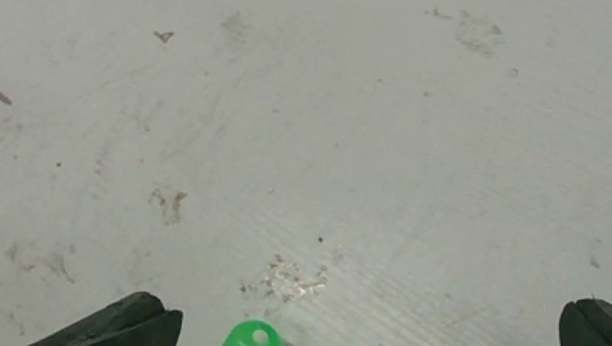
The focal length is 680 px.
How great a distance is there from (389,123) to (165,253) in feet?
0.38

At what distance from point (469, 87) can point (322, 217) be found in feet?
0.29

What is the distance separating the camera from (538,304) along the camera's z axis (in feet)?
0.82

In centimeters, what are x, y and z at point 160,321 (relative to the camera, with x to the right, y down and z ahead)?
(-3.0, 3.2, 14.5)

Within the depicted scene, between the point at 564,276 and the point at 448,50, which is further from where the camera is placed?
the point at 448,50

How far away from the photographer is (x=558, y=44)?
11.62 inches

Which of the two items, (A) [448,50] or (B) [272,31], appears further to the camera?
(B) [272,31]

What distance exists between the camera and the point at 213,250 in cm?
30.3

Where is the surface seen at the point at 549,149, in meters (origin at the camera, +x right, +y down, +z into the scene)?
(0.102, -0.010, 0.276)

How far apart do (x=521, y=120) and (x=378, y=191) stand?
0.07 metres

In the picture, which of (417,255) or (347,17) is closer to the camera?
(417,255)

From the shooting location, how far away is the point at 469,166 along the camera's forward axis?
28.3cm

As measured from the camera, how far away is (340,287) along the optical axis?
0.28m

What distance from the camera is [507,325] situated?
0.825 ft

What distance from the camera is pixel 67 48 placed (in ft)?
1.24

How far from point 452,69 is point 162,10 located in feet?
0.52

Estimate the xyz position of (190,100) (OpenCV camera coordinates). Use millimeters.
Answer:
(-55, -35, 340)

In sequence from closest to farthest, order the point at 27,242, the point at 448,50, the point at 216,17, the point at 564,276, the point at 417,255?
the point at 564,276 < the point at 417,255 < the point at 448,50 < the point at 27,242 < the point at 216,17

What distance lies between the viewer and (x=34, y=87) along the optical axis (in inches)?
14.72

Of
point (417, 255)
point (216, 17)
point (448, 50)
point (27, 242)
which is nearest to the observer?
point (417, 255)

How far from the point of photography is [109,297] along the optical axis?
12.13 inches
